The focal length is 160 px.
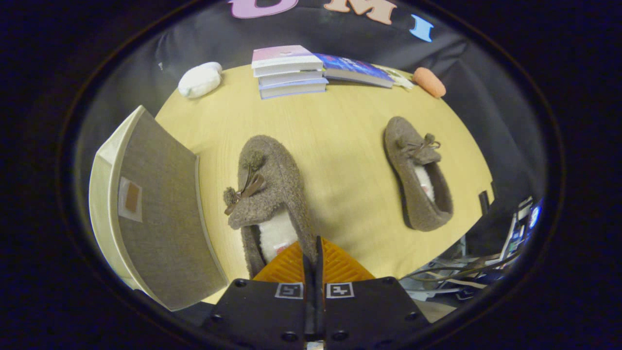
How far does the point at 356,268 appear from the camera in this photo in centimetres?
8.8

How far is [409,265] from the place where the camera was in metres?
0.19

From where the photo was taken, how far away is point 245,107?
306 mm

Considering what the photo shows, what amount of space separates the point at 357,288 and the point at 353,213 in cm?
16.6

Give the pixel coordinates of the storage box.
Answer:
(155, 208)

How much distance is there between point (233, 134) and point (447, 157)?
1.635ft

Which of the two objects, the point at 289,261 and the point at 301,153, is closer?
the point at 289,261

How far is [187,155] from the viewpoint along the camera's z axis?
0.676 ft

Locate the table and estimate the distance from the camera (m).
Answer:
(340,122), 0.304 m

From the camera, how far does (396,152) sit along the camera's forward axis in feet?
0.76

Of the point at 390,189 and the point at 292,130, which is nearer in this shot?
the point at 390,189

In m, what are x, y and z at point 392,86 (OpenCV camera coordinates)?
(0.280, -0.390, 0.422)

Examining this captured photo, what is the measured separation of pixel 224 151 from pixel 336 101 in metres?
0.28

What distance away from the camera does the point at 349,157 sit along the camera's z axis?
0.27m

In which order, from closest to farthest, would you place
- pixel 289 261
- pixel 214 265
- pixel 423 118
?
pixel 289 261
pixel 214 265
pixel 423 118

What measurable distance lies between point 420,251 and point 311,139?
29.8 cm

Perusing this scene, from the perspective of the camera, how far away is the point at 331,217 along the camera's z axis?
219 millimetres

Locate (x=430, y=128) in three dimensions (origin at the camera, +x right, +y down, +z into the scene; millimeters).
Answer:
(328, -173, 341)

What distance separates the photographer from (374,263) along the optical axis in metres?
0.19
